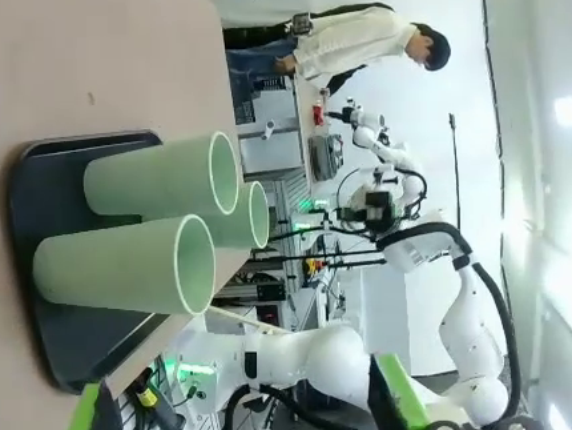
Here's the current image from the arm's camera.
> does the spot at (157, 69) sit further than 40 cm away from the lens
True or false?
true
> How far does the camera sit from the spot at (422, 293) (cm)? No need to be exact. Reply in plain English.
It's 346 cm away.
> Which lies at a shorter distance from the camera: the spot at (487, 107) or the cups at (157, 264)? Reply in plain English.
The cups at (157, 264) is the nearer one.
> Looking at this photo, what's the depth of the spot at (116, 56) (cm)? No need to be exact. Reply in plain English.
Close to 61 cm.
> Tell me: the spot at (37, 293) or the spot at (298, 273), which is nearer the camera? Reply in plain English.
The spot at (37, 293), it seems.
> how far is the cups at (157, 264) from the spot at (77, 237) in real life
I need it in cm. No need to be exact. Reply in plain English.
Looks like 9 cm.
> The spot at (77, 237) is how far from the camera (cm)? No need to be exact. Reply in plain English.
Roughly 40 cm.
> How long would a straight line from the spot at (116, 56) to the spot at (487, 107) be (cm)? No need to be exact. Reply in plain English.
Estimated: 325 cm.
